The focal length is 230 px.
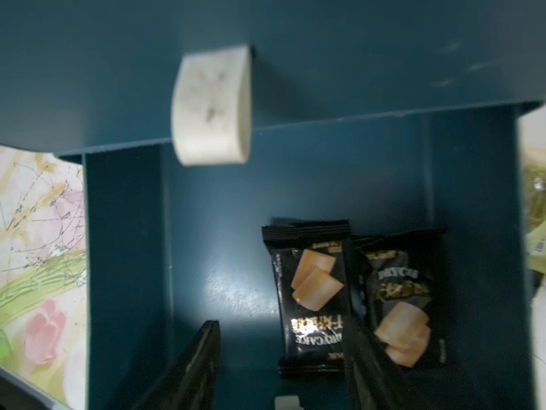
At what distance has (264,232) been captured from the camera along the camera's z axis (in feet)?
0.49

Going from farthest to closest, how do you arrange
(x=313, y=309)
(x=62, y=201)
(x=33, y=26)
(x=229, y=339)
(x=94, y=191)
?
(x=62, y=201), (x=229, y=339), (x=313, y=309), (x=94, y=191), (x=33, y=26)

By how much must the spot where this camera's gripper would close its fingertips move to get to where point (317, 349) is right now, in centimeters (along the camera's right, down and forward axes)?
(2.5, 3.4, 4.8)

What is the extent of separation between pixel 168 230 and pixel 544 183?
290mm

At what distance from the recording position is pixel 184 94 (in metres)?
0.05

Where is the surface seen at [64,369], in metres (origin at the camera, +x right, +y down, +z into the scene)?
(-0.234, 0.172, 0.265)

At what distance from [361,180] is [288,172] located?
0.05 metres

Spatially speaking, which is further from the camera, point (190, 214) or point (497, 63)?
point (190, 214)

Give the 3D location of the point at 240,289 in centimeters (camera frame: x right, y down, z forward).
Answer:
(-2.3, 5.6, 16.7)

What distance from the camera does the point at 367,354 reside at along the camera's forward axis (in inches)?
2.93

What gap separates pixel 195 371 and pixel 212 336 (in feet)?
0.05

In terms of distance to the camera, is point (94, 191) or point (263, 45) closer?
point (263, 45)

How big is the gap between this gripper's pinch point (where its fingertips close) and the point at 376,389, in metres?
0.04

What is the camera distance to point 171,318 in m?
0.17

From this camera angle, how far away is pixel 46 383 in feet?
0.88

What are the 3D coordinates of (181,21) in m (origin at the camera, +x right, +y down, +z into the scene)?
(-0.018, -0.034, 0.046)

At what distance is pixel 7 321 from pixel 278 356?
34.2 centimetres

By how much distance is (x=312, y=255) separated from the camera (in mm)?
145

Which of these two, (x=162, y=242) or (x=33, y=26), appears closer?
(x=33, y=26)

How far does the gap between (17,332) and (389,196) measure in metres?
0.42

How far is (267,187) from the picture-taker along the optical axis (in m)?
0.16

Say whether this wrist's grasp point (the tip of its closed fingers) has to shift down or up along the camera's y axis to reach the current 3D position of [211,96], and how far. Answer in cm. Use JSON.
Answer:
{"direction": "up", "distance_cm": 7.1}

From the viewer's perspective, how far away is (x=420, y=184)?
5.77 inches

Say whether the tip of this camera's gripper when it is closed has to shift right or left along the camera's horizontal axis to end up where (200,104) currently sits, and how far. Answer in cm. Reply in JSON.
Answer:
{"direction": "left", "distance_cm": 1.9}

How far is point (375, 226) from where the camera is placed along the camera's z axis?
0.496ft

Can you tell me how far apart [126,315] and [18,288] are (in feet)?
0.86

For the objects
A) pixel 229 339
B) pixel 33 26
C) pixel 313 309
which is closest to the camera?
pixel 33 26
